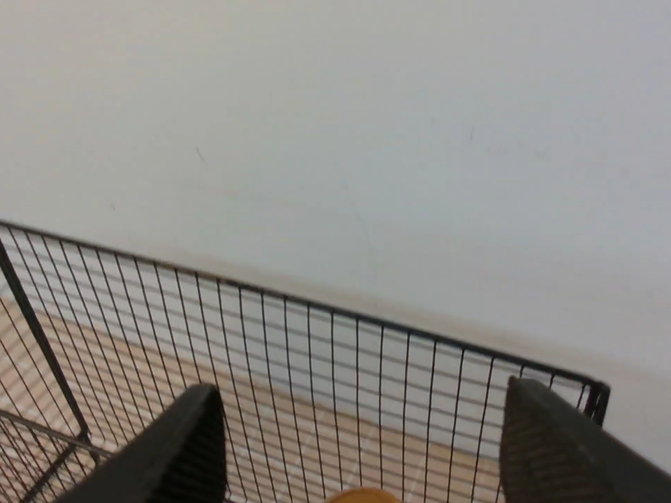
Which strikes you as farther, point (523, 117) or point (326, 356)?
point (326, 356)

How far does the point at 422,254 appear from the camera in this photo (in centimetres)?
44.2

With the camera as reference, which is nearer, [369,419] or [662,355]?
[662,355]

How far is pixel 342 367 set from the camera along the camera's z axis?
0.534m

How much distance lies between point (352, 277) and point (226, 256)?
0.111 m

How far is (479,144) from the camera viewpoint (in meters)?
0.373

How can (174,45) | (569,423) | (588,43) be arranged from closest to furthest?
1. (569,423)
2. (588,43)
3. (174,45)

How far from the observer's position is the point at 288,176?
44.3 cm

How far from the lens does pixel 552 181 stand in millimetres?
371

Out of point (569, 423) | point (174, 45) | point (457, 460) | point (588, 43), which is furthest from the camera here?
point (457, 460)

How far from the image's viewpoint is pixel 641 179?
0.350 meters

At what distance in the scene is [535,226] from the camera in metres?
0.394

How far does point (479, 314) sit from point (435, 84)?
0.176 metres

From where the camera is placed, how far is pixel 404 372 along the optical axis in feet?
1.633

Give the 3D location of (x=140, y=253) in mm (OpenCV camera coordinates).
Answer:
(-173, 2, 559)

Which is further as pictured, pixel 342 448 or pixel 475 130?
pixel 342 448

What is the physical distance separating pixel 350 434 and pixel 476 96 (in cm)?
32.7

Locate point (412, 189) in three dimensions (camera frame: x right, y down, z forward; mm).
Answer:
(50, -40, 411)

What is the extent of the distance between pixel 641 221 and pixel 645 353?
0.346 ft

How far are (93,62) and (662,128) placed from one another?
1.186 ft

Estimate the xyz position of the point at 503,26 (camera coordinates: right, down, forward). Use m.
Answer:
(0.085, -0.115, 0.325)

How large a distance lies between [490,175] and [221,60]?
0.182 meters

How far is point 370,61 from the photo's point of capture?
1.197 feet
